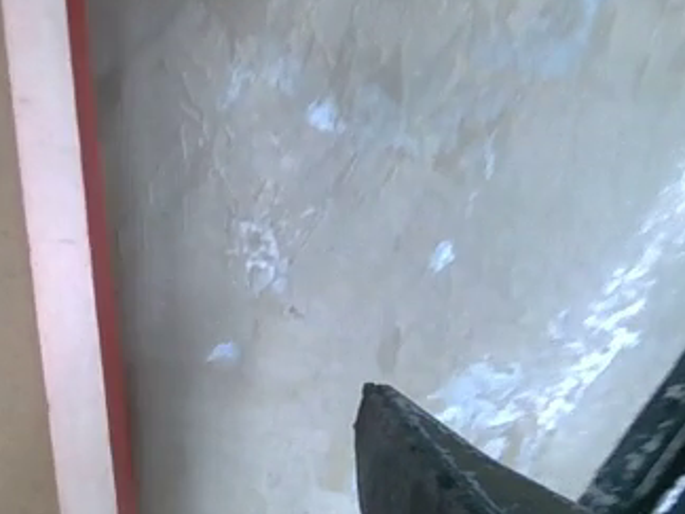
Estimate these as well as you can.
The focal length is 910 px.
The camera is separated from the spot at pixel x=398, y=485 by 124mm.
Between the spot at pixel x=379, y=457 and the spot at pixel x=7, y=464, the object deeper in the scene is the spot at pixel x=7, y=464.
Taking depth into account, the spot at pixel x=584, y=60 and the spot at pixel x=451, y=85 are 38mm apart.
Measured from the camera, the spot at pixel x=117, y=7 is 268mm away.
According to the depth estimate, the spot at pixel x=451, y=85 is 273mm from the camera.
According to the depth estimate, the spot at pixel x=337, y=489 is 273mm from the camera.
